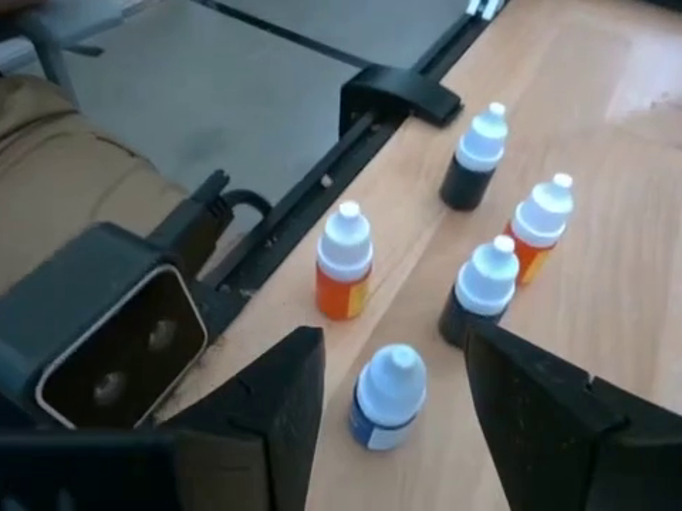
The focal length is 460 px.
So how far away from us is point (263, 44) in this picture? Report lengths in centimeters. Round it. Answer: Depth: 182 cm.
How far from the camera would you say point (235, 234) is? Report lengths in centimeters. Round it. Answer: I'd estimate 19 cm.
I want to know how far point (297, 345) is from the camera. Report lengths in centimeters. Round it. Answer: Depth: 9 cm.
Can you tell if point (611, 264) is more than 40 cm away from the camera? Answer: No
For this image, determine the depth of point (307, 242). Report lengths in centimeters. Round it. Answer: Its depth is about 19 cm.
How far away from the viewer does point (41, 396) sit? Report lengths in centimeters. Round it. Answer: Depth: 10 cm.
